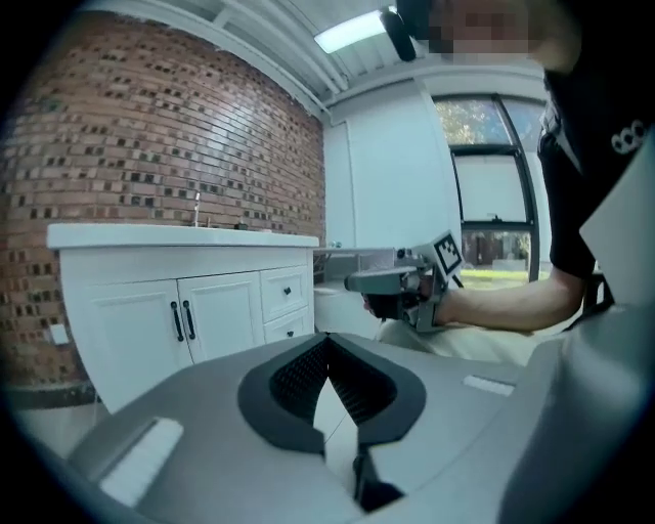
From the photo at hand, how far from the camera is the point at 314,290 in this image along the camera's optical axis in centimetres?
116.5

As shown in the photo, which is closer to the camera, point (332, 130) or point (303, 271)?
point (303, 271)

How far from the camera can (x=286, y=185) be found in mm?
1310

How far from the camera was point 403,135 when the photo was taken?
1.282 m

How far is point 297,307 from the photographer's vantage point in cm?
76.6

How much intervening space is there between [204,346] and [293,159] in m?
1.617

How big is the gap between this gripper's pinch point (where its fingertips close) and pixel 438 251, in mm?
192

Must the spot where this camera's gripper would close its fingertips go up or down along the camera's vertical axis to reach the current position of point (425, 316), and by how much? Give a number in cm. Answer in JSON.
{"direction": "down", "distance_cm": 4.1}

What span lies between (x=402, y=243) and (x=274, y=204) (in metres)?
1.218

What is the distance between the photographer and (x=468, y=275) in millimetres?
1250

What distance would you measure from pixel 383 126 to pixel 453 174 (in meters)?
0.951

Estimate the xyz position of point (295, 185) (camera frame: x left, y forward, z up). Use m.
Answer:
(0.324, 1.416, 0.717)

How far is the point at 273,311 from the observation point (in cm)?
63.6

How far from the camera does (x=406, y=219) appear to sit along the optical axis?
1364 millimetres

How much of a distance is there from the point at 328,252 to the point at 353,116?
185.5 cm

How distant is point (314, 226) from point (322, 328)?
1.069 metres

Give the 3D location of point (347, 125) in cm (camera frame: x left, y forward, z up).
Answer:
(-24.7, 161.6, 171.9)

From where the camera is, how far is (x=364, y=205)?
5.181 feet

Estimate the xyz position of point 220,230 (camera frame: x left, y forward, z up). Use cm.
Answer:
(32.6, 40.8, 8.4)

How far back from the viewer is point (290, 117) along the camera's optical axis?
1.278 m

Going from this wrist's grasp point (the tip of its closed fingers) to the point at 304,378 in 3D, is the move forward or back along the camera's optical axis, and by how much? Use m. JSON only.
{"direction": "back", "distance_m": 0.038}

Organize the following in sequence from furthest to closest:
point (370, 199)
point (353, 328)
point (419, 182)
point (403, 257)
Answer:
point (370, 199)
point (419, 182)
point (353, 328)
point (403, 257)

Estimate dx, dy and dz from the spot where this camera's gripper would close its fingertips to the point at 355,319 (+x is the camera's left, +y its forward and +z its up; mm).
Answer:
(-197, 989, -407)

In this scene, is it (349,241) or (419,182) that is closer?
(419,182)

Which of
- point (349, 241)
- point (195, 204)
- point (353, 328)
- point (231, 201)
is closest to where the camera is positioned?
point (195, 204)

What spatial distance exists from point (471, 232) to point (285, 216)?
1888 mm

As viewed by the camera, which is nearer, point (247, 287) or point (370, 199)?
point (247, 287)
